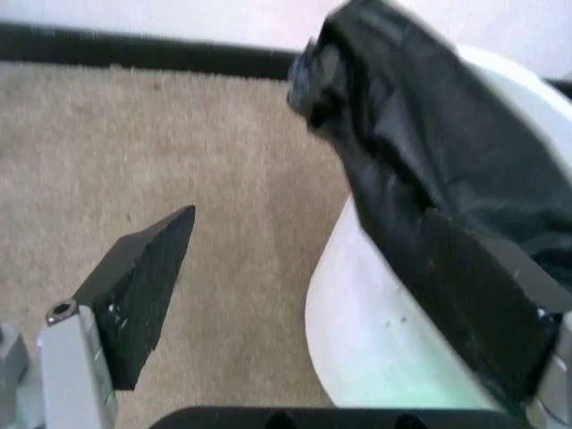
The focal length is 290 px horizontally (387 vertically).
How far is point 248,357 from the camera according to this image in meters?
0.388

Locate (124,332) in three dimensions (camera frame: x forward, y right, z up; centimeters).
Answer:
(7.9, -4.4, -2.4)

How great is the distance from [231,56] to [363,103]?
408mm

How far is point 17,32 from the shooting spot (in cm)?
44.4

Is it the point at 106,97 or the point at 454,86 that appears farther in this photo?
the point at 106,97

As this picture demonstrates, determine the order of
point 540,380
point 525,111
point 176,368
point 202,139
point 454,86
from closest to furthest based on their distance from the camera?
1. point 540,380
2. point 454,86
3. point 525,111
4. point 176,368
5. point 202,139

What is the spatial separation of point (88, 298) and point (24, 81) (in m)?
0.564

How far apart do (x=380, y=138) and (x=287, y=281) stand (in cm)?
27.8

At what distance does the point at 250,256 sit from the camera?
0.441 metres

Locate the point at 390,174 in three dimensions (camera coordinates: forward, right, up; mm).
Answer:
(191, 71, 22)

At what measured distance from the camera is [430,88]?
0.191 metres

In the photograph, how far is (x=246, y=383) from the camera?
1.231ft

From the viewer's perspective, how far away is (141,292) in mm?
89

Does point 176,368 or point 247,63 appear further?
point 247,63

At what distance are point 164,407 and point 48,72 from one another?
454 mm

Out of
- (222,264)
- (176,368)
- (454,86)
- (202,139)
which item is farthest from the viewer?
(202,139)

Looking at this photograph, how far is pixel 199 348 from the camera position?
1.243 ft

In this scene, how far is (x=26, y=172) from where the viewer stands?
41.0cm

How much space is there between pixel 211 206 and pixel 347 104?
0.970 ft

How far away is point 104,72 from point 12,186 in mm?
200

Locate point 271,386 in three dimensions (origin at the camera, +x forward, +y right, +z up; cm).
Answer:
(38.2, -1.7, -16.6)

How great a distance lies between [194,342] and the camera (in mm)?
379

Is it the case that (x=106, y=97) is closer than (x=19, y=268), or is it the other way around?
(x=19, y=268)
